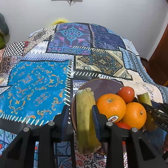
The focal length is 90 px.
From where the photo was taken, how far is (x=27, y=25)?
2.679ft

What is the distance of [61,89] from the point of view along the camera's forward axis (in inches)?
7.86

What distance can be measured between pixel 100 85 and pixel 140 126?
143 mm

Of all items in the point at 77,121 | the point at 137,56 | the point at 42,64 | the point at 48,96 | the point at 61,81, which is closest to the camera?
the point at 77,121

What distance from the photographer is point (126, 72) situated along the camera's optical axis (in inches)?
13.12

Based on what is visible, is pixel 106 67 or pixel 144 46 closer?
pixel 106 67

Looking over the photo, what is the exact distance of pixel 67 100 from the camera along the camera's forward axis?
18.6 centimetres

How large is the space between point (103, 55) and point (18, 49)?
666mm

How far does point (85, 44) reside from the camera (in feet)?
1.241

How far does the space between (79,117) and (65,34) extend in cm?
40.1

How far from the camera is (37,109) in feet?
0.514

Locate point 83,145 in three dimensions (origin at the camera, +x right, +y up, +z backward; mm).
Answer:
(0, -82, -94)

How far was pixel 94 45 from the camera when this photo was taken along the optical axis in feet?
1.285

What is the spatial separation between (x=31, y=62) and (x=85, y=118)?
306 mm

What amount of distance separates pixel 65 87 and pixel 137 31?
1765mm

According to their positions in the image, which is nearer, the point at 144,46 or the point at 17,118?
the point at 17,118

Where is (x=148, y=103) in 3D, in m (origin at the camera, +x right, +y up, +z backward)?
(0.170, -0.050, -0.173)

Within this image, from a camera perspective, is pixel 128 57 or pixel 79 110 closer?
pixel 79 110

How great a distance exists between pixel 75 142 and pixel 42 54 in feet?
1.083

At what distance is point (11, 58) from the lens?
487 millimetres

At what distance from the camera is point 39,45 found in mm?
315

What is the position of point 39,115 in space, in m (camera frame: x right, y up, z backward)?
(-0.089, -0.064, -0.149)

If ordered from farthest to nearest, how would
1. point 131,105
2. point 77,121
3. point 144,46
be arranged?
1. point 144,46
2. point 131,105
3. point 77,121
